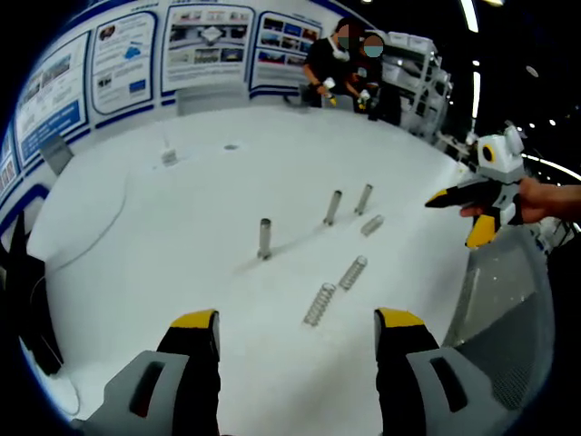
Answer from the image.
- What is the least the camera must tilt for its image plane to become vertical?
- 41°
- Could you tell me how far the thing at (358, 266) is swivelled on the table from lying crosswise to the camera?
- 48°
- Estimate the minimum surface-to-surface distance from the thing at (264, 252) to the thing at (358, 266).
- 8.8 centimeters
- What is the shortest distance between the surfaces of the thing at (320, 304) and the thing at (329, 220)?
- 10.9 centimeters
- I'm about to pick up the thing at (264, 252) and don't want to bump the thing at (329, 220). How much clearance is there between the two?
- 10.5 centimeters
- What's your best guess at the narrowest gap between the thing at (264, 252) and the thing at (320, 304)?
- 7.0 centimeters
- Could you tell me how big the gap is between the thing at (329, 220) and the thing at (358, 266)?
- 7.3 centimeters
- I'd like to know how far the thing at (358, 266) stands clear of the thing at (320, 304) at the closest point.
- 1.0 centimeters
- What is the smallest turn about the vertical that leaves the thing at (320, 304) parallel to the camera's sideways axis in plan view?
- 61°
